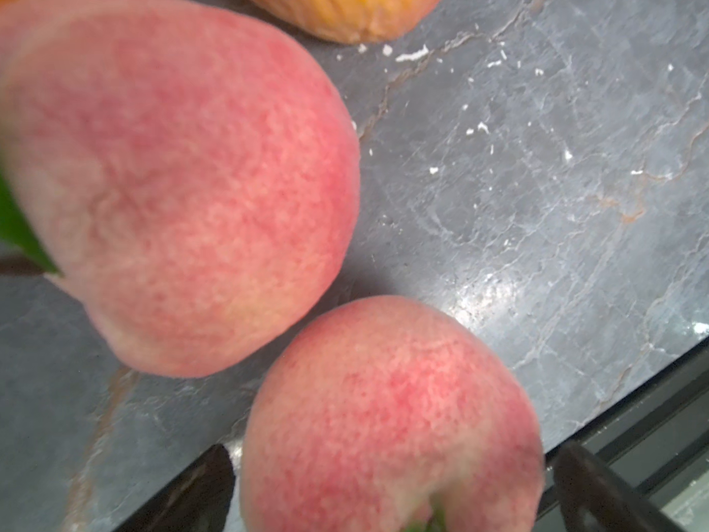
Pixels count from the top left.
pixel (479, 10) vs pixel (331, 266) closest: Pixel (331, 266).
pixel (513, 32) range from camera: 0.135 m.
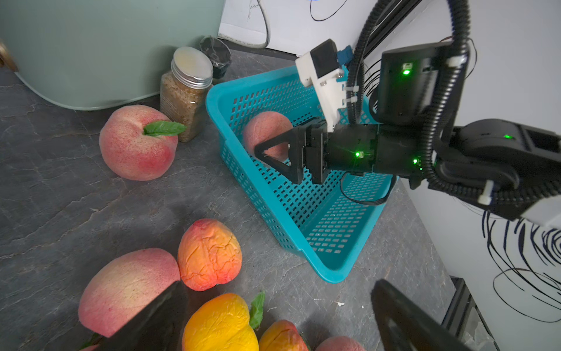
pixel (385, 162) vs pixel (282, 247) closest: Pixel (385, 162).
pixel (291, 299) range from camera: 0.297 m.
